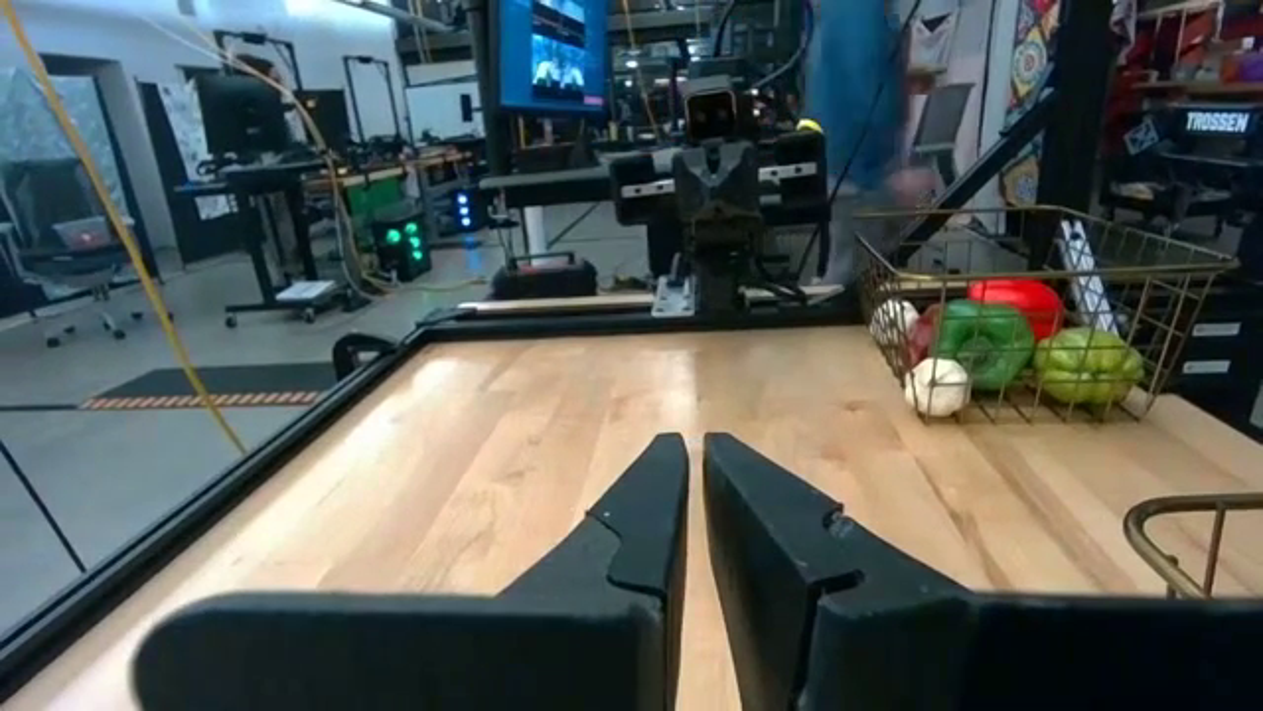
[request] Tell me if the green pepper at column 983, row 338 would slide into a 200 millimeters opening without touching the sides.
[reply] Yes
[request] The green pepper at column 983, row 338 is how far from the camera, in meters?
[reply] The camera is 0.515 meters from the green pepper at column 983, row 338.
